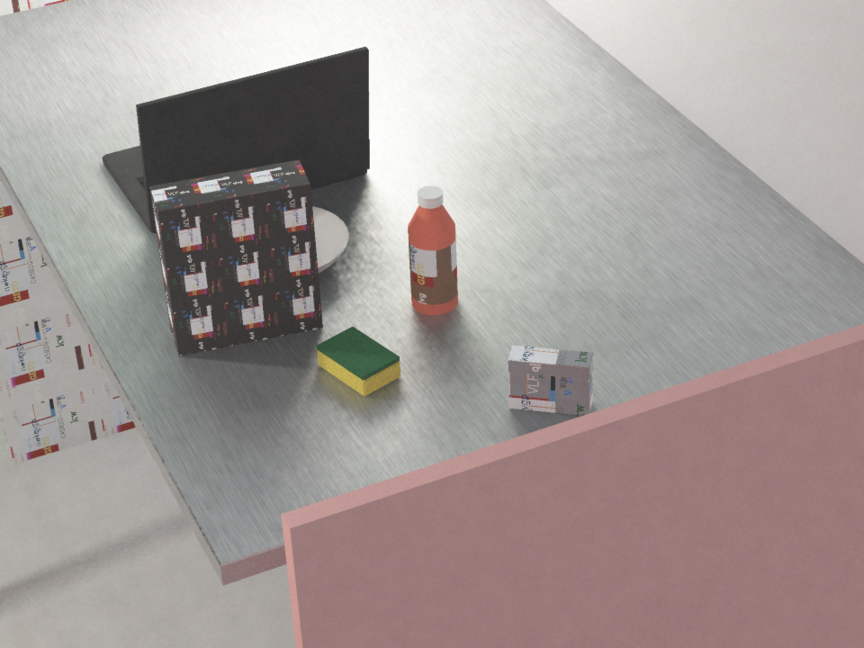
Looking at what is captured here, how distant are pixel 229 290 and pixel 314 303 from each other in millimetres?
106

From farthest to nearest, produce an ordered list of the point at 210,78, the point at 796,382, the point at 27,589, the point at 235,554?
the point at 27,589 → the point at 210,78 → the point at 235,554 → the point at 796,382

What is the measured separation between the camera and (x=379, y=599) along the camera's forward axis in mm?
1639

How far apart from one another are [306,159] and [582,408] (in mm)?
595

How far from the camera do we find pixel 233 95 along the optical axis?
236.3 centimetres

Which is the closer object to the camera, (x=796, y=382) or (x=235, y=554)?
(x=796, y=382)

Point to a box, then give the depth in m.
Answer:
(550,380), 2.082 m

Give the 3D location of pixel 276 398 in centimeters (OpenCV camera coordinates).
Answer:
(-17.7, 8.4, 215.0)

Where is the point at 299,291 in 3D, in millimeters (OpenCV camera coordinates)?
(-156, -39, 2218)

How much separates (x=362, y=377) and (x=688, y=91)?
0.76m

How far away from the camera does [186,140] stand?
2373 millimetres

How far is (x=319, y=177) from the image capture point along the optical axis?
98.78 inches

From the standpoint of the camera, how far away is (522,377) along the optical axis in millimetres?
2088

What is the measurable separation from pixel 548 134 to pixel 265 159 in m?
0.41

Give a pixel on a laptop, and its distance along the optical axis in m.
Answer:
[253,129], 2.409 m

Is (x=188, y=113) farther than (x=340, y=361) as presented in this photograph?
Yes

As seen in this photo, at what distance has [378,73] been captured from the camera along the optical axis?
2.78 m

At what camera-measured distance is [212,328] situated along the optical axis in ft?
7.26

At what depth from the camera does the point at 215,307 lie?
7.210 ft
